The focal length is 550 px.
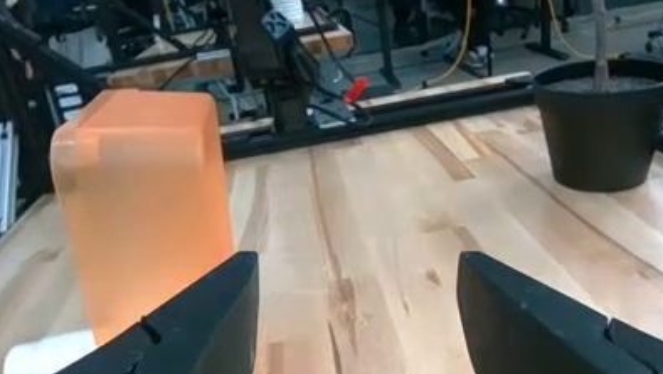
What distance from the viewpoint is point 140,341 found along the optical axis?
0.226 feet

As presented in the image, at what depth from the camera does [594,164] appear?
0.497 meters

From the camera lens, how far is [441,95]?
0.824 meters

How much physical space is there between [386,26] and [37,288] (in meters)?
3.318

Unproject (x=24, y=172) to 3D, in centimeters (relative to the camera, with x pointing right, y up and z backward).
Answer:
(-41.3, 1.9, -72.2)

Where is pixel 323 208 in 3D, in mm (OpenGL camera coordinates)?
(-9, -22, -570)

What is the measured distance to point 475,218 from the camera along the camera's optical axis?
0.501 meters

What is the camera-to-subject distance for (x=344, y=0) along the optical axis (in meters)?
3.617

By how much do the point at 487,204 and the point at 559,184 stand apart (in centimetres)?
7.7

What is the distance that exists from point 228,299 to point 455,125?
2.275 feet

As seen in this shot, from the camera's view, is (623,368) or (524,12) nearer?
(623,368)

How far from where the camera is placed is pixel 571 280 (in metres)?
0.396

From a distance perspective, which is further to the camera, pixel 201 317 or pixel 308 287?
pixel 308 287

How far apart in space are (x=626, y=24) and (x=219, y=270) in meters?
4.743

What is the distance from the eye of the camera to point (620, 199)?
493mm

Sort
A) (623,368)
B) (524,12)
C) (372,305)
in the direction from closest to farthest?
1. (623,368)
2. (372,305)
3. (524,12)

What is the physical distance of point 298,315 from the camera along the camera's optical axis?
40.6 centimetres

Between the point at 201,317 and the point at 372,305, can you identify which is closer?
the point at 201,317

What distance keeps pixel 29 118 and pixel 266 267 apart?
44.6 centimetres

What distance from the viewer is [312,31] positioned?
171.6 cm

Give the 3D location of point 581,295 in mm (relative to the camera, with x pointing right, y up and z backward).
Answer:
(171, -74, -378)

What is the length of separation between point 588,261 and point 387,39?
10.886 feet

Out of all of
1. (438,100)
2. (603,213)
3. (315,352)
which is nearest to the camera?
(315,352)
